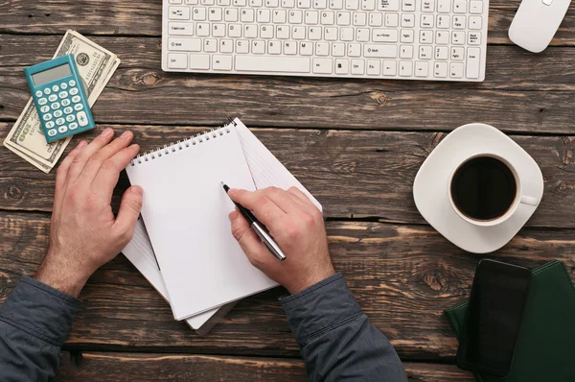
Depth to the white coffee cup, please. I need it in cm. Format: JSON
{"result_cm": 88.3}
Depth of the white saucer from the viewer? I need it in cm. Format: JSON
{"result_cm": 92.6}
I want to know how far the blue calculator is from the camera. I need it in cm. Format: JSON
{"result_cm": 93.7}
Quick one: depth of the blank notebook page? I need it in cm. Format: JSON
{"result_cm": 92.9}
Please report the distance between the lens and the spot at [141, 150]. I need it in cm. Format: JSON
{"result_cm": 94.9}
What's the z-distance of the spot at [70, 214] from the camera? I need it in cm. Format: JSON
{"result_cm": 90.8}
Can you tell how far the spot at [565, 304] is from the camera? I need it in cm. Format: JSON
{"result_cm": 92.4}
is the spot at [489, 305] closer than 60 cm to the camera
Format: JSON
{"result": false}
